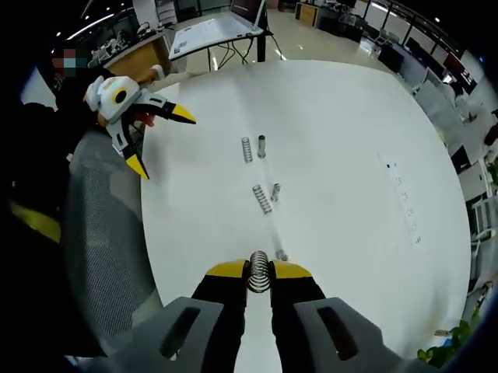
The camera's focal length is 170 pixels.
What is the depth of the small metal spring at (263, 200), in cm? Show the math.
True size ≈ 5.4 cm
Endpoints: (255, 185), (269, 212)
Size in pixels = √((269 - 255)² + (212 - 185)²) = 30 px
Distance = focal length × true size / size in pixels = 170 × 5.4 / 30 = 30.6 cm
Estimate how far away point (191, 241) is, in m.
0.268
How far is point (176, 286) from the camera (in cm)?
23.9
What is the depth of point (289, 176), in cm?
30.4
